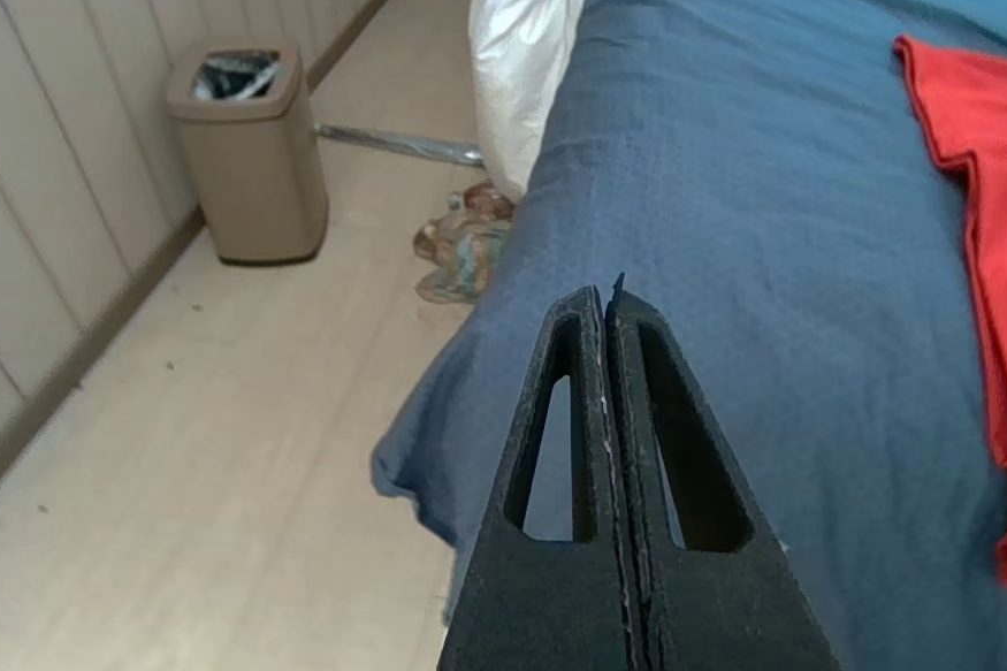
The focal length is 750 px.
Query: Is the 9 inches opening of the gripper wide enough for the tan square-sided waste bin @ (245, 136)? Yes or no?
Result: Yes
Query: which way should the tan square-sided waste bin @ (245, 136) move sideways to be horizontally centered in the image? one word please.
Result: Right
